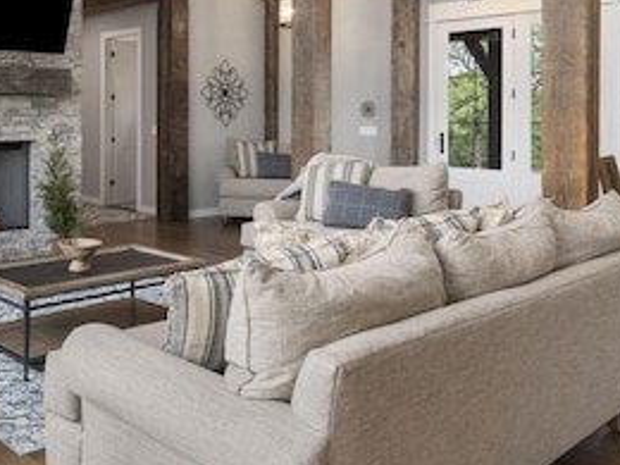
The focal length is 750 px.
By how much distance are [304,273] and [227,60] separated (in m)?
7.38

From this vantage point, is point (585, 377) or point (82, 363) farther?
point (585, 377)

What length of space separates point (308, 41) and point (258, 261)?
5375 millimetres

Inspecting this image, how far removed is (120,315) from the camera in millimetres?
3990

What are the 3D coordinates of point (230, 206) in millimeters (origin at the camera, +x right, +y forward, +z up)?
(-901, 8335, 294)

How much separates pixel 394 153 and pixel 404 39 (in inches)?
50.1

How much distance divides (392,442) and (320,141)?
213 inches

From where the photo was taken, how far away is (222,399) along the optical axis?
1.79 metres

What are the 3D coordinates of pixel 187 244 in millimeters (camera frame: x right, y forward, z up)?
(-1162, 7027, -111)

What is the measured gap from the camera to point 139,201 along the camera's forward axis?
30.3 feet

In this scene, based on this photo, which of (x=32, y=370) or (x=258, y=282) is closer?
(x=258, y=282)

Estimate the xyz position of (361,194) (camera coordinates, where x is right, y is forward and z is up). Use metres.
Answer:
(0.33, 5.58, 0.29)

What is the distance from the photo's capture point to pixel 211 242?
720 cm

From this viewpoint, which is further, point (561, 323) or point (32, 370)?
point (32, 370)

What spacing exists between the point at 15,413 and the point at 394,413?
1848 mm

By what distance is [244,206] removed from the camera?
327 inches

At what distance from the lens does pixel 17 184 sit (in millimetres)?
6169

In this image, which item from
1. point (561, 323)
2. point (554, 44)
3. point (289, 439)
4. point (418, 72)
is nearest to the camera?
point (289, 439)

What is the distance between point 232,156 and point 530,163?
10.4 ft

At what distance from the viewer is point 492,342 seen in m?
2.15

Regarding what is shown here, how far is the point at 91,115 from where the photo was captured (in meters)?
9.72

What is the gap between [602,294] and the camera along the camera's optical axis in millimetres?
2782

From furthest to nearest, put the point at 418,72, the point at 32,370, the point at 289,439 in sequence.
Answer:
the point at 418,72 → the point at 32,370 → the point at 289,439
